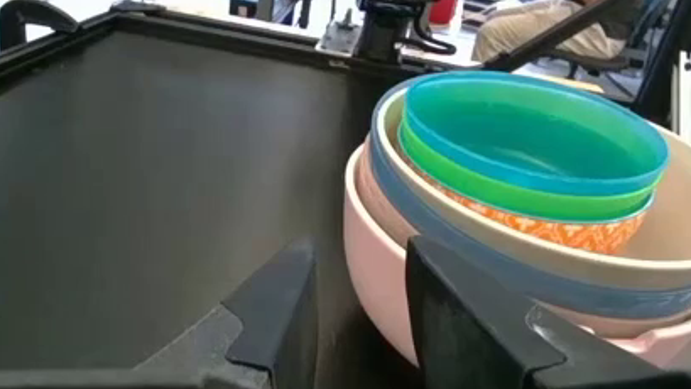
Depth-wise, of pixel (x=436, y=330) and pixel (x=448, y=112), the nearer is pixel (x=436, y=330).
Pixel (x=566, y=354) has a depth from the camera of 6.4 centimetres.
The z-distance from the camera to pixel (x=578, y=300) is 20.0 centimetres.
Between pixel (x=527, y=340) and pixel (x=36, y=44), the one that lies farther from the camera is pixel (x=36, y=44).
The photo places pixel (x=348, y=139) at a depth of 52.6 centimetres.
